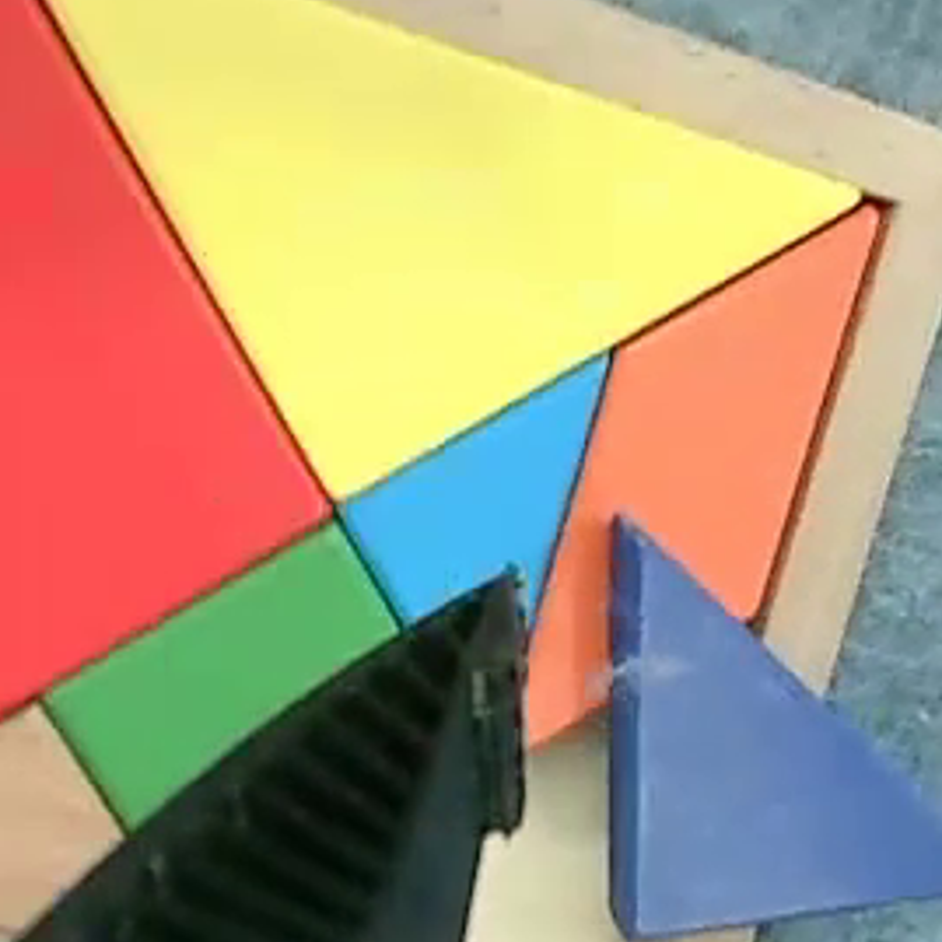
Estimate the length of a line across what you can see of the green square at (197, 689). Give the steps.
True size ≈ 3.5 cm
Opposite edges: (83, 764), (370, 576)
Size in the image = √((370 - 83)² + (764 - 576)²) = 343 px
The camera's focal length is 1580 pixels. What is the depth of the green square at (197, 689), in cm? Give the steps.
Distance = focal length × true size / size in the image = 1580 × 3.5 / 343 = 16.1 cm
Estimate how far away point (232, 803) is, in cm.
10.1
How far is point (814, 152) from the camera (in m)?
0.177
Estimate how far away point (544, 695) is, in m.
0.178
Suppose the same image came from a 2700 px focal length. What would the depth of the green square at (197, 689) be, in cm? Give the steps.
Distance = focal length × true size / size in the image = 2700 × 3.5 / 343 = 27.6 cm
